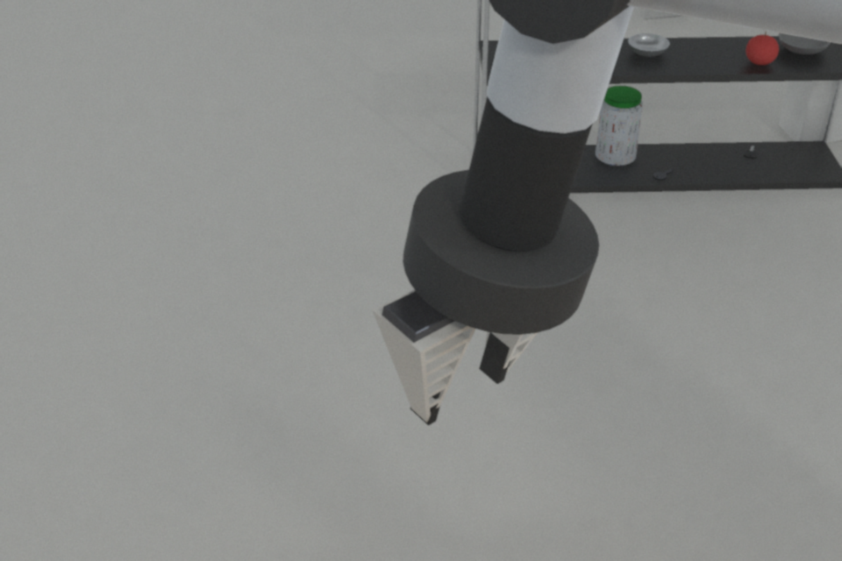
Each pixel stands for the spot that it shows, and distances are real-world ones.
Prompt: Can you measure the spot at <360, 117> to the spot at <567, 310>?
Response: 2.12 m

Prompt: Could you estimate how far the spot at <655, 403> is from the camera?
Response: 1.78 m

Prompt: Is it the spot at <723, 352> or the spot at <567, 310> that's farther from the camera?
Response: The spot at <723, 352>

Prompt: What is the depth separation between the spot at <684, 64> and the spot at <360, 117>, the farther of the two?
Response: 0.38 m

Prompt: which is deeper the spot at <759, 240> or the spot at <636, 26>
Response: The spot at <636, 26>

